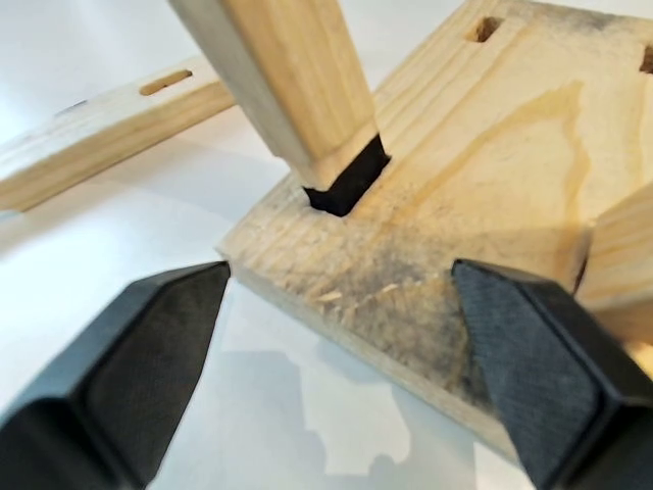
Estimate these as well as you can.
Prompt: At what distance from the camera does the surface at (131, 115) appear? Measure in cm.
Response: 19.4 cm

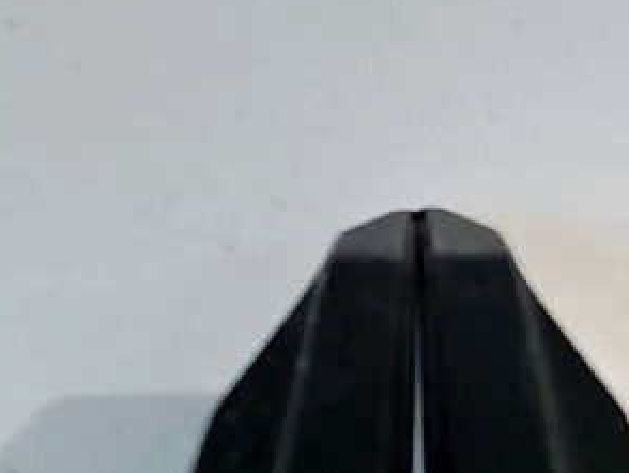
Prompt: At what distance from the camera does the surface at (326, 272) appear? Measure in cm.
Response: 7.9 cm

